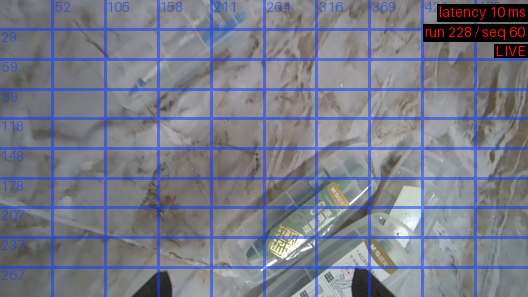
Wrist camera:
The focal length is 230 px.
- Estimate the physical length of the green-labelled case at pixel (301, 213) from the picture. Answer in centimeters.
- close to 14.1 centimeters
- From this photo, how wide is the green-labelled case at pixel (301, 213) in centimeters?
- roughly 4.5 centimeters
